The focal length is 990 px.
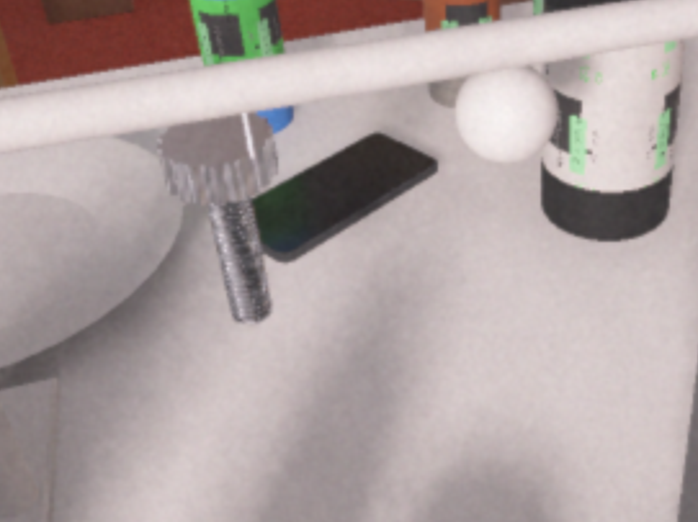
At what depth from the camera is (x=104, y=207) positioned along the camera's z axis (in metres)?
0.708

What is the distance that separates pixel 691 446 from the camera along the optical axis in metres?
0.347

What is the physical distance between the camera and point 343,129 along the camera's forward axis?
770 mm

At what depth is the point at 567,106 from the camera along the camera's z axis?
0.581m

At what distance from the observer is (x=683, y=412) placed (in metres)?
0.511

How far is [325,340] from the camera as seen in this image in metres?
0.588

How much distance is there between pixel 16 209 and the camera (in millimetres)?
721
